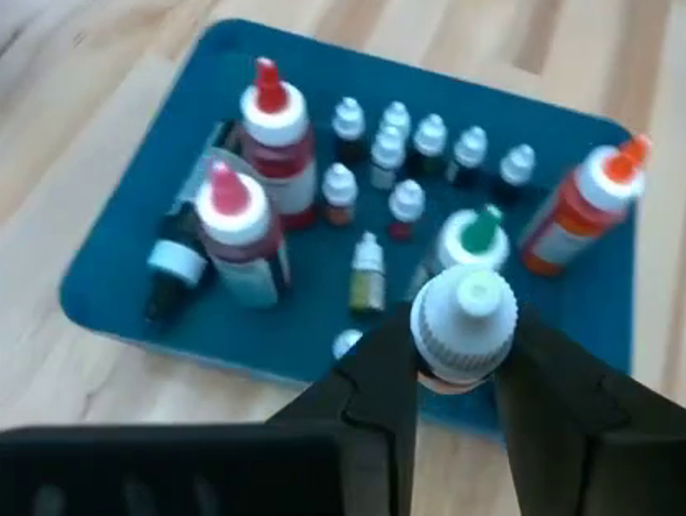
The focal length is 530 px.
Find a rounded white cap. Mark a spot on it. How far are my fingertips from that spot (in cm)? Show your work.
Where the fingertips would meet: at (461, 329), depth: about 11.0 cm
Rounded white cap: at (340, 183), depth: about 29.8 cm
Ahead = object depth - fingertip depth = 29.8 - 11.0 = 18.8 cm
Right of the fingertips: about -5.0 cm
Down from the fingertips: about -4.9 cm
Straight-line distance = sqrt(ahead^2 + right^2 + down^2) = sqrt(18.8^2 + (-5.0)^2 + (-4.9)^2) = 20.1 cm
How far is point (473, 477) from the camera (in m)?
0.278
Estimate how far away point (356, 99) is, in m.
0.326
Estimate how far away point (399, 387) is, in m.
0.069
